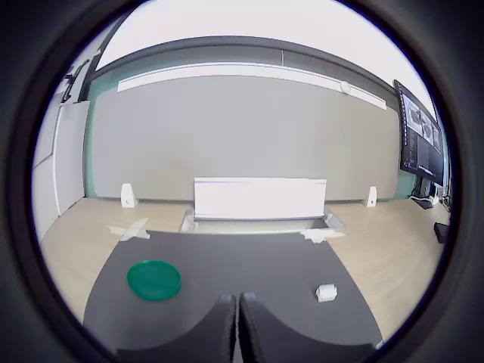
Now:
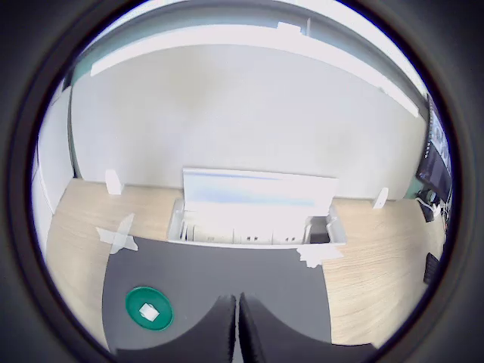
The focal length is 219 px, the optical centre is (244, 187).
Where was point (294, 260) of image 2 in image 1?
[299, 241]
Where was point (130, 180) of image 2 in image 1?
[143, 195]
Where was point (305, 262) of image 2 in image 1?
[310, 239]
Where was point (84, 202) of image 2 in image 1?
[95, 210]
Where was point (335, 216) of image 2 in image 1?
[330, 213]
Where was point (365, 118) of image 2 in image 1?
[336, 120]
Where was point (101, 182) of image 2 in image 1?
[116, 198]
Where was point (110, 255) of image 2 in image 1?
[119, 242]
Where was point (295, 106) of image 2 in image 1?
[279, 117]
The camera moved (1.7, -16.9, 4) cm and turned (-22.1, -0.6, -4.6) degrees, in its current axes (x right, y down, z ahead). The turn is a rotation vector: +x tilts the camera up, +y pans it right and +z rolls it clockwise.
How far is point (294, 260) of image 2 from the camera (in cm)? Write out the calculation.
Same point in image 1: (299, 241)
Lens distortion: too large to triangulate
Estimated depth ~ 34.4 cm
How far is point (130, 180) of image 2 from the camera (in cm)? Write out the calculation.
Same point in image 1: (143, 195)
Lens distortion: too large to triangulate
Estimated depth ~ 41.2 cm
